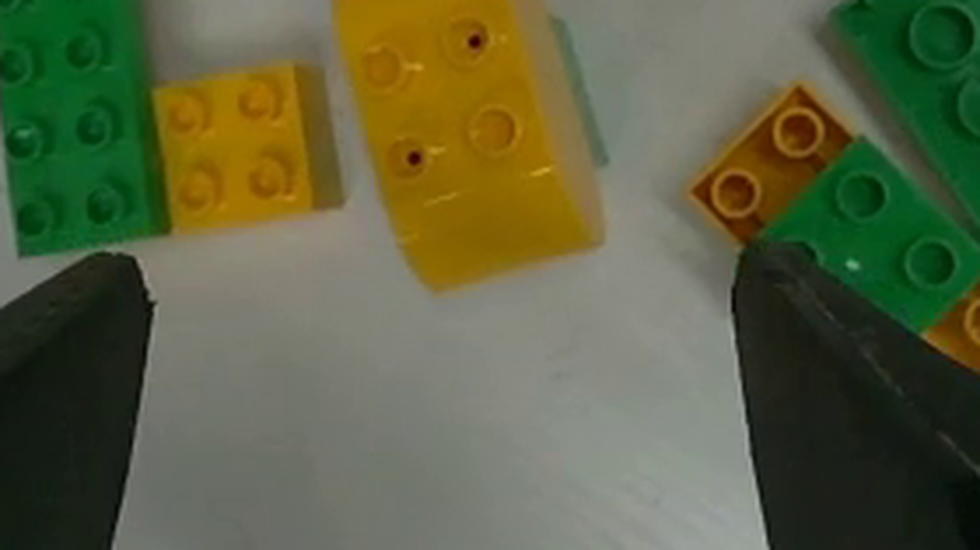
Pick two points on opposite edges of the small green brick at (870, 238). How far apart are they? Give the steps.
Real size ≈ 3.1 cm
Endpoints: (811, 182), (945, 310)
Apparent size = √((945 − 811)² + (310 − 182)²) = 185 px
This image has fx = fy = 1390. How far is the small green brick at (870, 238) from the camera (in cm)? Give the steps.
Depth = focal length × real size / apparent size = 1390 × 3.1 / 185 = 23.3 cm
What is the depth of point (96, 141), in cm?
28.3
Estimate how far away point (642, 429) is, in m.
0.28
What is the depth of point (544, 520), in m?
0.29
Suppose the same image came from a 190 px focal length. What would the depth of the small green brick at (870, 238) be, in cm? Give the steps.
Depth = focal length × real size / apparent size = 190 × 3.1 / 185 = 3.2 cm
